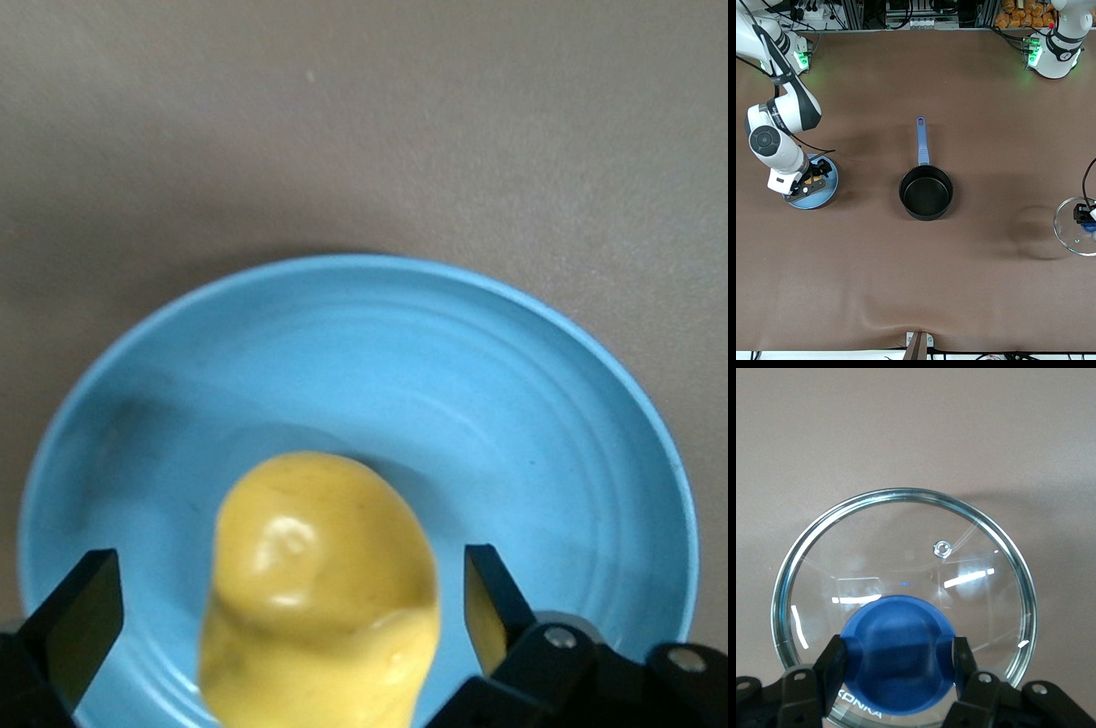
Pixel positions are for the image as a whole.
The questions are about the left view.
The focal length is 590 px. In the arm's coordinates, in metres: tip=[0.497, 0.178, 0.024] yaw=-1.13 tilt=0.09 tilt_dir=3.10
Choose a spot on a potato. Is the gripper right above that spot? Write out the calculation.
Potato: at (317, 583)
Going straight down, the gripper lands at: (295, 580)
Error right in the picture ≈ 0.007 m
Error up in the picture ≈ 0.013 m
Picture right, in the arm's axes = (cos(yaw), sin(yaw)) = (cos(-1.13), sin(-1.13)) = (0.427, -0.904)
Picture up, in the arm's axes = (-sin(yaw), cos(yaw)) = (0.904, 0.427)
Move = error right · picture right + error up · picture up = 0.007 · (0.427, -0.904) + 0.013 · (0.904, 0.427) = (0.015, -0.001) m
New position = tip + move = (0.497, 0.178) + (0.015, -0.001) = (0.512, 0.177) m
Length of the move = √(0.015² + (-0.001)²) = 0.015 m
Lined up (within 0.02 m)? 0.015 < 0.02, so yes
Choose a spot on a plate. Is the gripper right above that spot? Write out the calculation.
Plate: at (499, 411)
Going straight down, the gripper lands at: (295, 580)
Error right in the picture ≈ 0.060 m
Error up in the picture ≈ 0.043 m
Picture right, in the arm's axes = (cos(yaw), sin(yaw)) = (cos(-1.13), sin(-1.13)) = (0.427, -0.904)
Picture up, in the arm's axes = (-sin(yaw), cos(yaw)) = (0.904, 0.427)
Move = error right · picture right + error up · picture up = 0.060 · (0.427, -0.904) + 0.043 · (0.904, 0.427) = (0.064, -0.036) m
New position = tip + move = (0.497, 0.178) + (0.064, -0.036) = (0.561, 0.142) m
Length of the move = √(0.064² + (-0.036)²) = 0.073 m
Lined up (within 0.02 m)? 0.073 ≥ 0.02, so no
